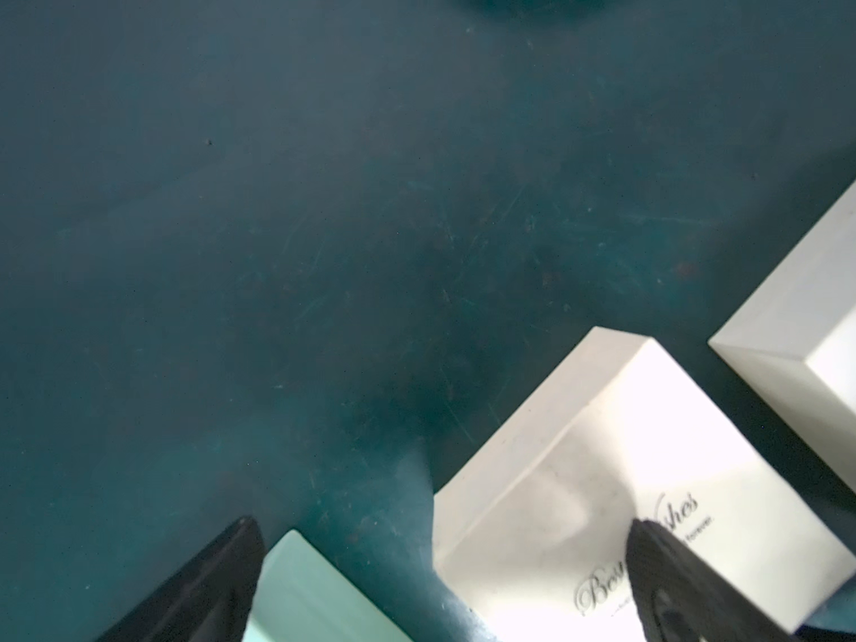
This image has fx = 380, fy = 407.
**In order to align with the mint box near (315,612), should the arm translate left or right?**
Going by the photo, left.

